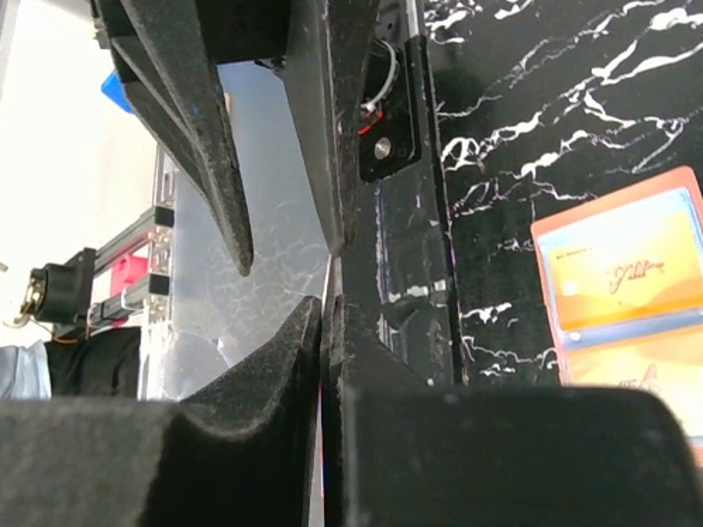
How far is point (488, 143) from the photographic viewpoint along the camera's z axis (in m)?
0.425

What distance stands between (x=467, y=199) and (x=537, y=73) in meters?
0.106

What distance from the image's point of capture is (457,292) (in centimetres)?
42.7

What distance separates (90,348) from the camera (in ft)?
3.257

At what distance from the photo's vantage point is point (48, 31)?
2123 millimetres

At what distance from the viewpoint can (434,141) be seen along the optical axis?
18.61 inches

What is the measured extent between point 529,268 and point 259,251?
1.153 ft

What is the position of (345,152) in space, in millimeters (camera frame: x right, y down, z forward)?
(-2, -31, 153)

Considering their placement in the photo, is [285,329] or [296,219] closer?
[285,329]

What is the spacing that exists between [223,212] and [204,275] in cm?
61.1

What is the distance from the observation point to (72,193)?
2094 mm

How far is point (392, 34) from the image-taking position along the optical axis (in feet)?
1.736

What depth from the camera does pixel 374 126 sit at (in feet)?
1.724

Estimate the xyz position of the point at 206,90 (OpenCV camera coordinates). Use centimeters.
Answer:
(-3.6, -4.3, 13.5)

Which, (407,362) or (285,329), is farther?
(407,362)

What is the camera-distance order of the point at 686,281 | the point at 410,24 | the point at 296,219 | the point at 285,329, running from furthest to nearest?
1. the point at 296,219
2. the point at 410,24
3. the point at 686,281
4. the point at 285,329

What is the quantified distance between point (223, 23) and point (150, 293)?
70.7 cm

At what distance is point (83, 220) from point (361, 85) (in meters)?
2.209

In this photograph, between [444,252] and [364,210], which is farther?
[364,210]

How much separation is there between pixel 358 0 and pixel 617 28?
297 millimetres

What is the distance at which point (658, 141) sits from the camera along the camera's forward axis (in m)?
0.329

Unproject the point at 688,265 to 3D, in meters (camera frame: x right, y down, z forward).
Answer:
(0.184, 0.001, 0.299)

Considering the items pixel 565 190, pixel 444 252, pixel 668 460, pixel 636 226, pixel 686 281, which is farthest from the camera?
pixel 444 252
